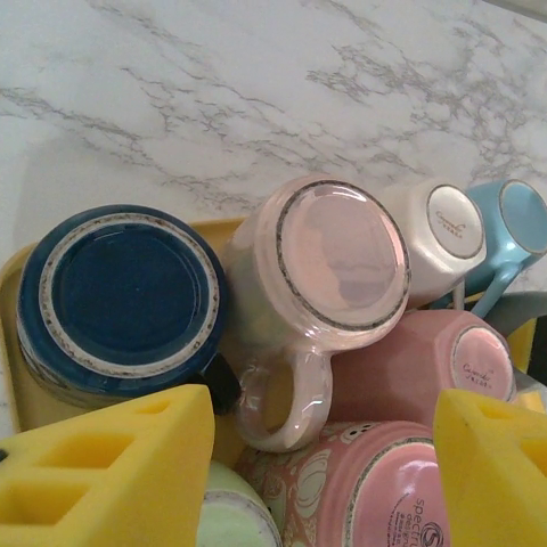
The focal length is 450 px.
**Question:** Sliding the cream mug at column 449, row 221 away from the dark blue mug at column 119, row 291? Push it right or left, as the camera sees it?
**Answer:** right

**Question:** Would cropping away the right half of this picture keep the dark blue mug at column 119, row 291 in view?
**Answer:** yes

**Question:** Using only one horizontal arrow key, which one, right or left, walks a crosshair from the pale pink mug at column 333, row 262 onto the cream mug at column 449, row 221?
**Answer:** right

